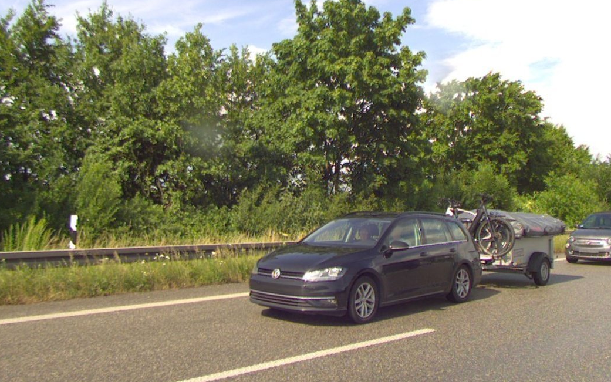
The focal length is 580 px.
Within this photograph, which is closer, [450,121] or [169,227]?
[169,227]

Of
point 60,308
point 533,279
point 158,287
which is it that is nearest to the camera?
point 60,308

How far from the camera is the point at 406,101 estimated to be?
20.5 m

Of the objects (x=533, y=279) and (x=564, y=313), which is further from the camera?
(x=533, y=279)

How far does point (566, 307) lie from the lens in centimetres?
903

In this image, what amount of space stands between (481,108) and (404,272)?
29.6 meters

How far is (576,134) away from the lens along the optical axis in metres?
46.5

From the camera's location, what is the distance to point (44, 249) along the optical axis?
34.8 ft

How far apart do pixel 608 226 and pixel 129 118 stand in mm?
14216

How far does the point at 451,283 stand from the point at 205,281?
4.74 m

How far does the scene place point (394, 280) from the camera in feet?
26.4

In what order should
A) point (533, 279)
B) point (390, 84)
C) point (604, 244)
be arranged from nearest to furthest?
point (533, 279)
point (604, 244)
point (390, 84)

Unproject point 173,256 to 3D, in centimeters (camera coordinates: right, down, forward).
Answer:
(-262, 126, 1137)

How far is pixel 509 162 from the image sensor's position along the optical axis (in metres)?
34.2

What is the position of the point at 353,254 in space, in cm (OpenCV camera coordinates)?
(62, 80, 767)

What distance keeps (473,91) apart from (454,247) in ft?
89.1

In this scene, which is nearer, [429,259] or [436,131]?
[429,259]

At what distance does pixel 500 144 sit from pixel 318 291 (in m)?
29.7

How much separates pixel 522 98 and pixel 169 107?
2433cm

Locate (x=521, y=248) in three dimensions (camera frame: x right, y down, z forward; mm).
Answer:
(4166, 1082, 11564)

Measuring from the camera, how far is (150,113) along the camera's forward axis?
20072 millimetres

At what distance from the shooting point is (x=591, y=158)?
42.5 meters

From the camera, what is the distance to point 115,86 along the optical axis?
18.2 m
